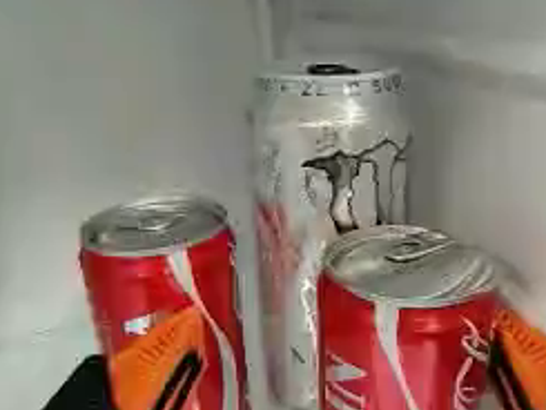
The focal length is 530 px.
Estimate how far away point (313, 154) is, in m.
0.185
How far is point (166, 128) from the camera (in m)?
0.329
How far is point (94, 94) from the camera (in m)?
0.307
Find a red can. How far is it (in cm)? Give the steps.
Location: (402, 293)
Endpoints: (322, 388), (484, 388)
Size in pixels = 484 - 322 = 162 px
Actual size: about 4.9 cm
Depth = focal length * actual size / size in pixels = 530 * 4.9 / 162 = 16.0 cm
